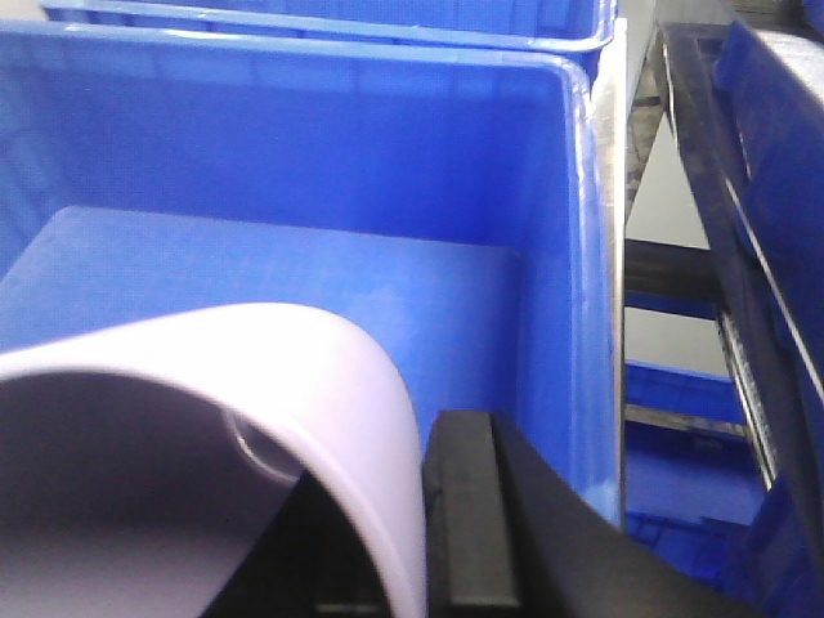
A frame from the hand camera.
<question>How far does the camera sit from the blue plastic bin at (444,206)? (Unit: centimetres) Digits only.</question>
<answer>48.8</answer>
